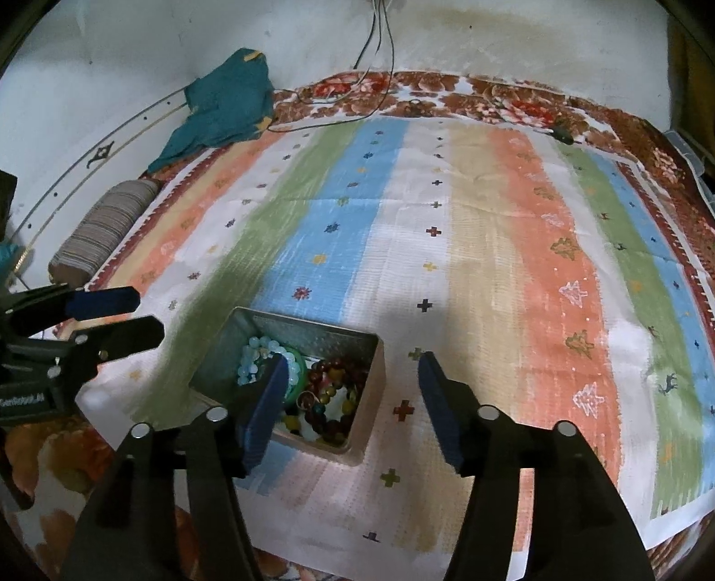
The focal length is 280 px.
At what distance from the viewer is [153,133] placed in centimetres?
77.5

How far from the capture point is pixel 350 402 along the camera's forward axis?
8.97 inches

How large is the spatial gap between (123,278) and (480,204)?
0.647m

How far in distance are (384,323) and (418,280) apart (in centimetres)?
6.5

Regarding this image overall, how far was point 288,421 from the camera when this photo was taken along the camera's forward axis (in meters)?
0.225

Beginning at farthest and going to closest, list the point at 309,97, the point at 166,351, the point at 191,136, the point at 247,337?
the point at 309,97, the point at 191,136, the point at 166,351, the point at 247,337

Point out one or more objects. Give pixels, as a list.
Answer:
- striped bolster (104, 227)

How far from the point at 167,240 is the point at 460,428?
57.0 centimetres

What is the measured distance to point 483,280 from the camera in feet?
0.964

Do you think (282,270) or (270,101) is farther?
(270,101)

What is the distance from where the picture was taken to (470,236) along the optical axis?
0.334 metres

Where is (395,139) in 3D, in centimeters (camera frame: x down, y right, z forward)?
(-33.4, 8.4, 54.9)

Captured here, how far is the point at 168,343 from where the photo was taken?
11.47 inches

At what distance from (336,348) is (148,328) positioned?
0.504 ft

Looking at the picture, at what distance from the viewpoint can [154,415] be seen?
0.738 ft

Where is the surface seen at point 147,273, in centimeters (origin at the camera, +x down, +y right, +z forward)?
(-3.1, -37.6, 39.6)

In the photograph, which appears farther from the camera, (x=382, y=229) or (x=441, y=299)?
(x=382, y=229)

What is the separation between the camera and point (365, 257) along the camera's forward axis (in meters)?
0.342
